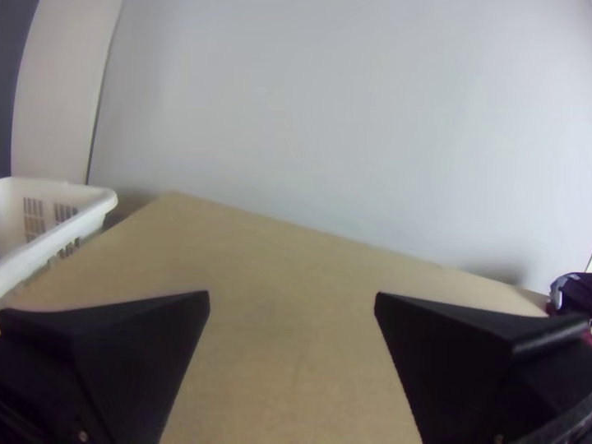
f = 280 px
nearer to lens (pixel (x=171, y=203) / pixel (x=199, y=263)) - Pixel (x=199, y=263)
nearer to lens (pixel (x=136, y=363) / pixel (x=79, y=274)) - Pixel (x=136, y=363)
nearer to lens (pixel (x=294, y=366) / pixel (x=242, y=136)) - Pixel (x=294, y=366)
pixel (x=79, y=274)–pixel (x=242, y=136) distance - 46.7 cm
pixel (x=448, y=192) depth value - 64.1 cm
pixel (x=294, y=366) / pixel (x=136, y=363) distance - 20.3 cm
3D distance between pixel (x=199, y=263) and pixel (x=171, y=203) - 19.4 cm
